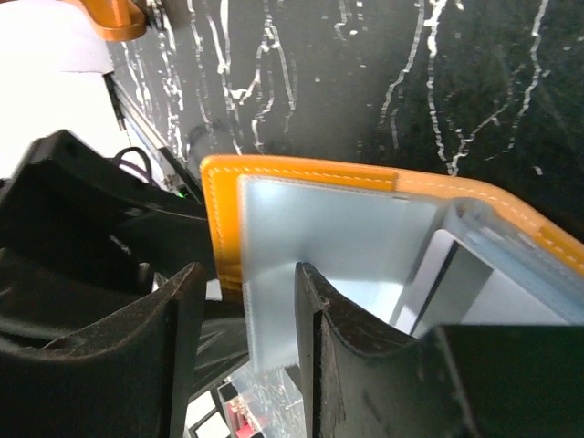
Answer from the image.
Q: distance camera pixel <203, 359>
A: 16.6cm
Q: So which is further, pixel <259, 185> or pixel <370, 310>?
A: pixel <370, 310>
Q: Depth reading at pixel <44, 338>?
A: 11.8cm
Q: Distance of pixel <414, 214> from the lens?
A: 12.8cm
Q: depth from camera for pixel <486, 315>
A: 11.8cm
Q: Tell me the distance from the camera to pixel <448, 286>.
A: 12.9cm
Q: Using depth, how far is pixel <259, 185> from pixel <486, 315>?
A: 7.8cm
Q: dist pixel <370, 310> to pixel <414, 214>?
A: 5.2cm
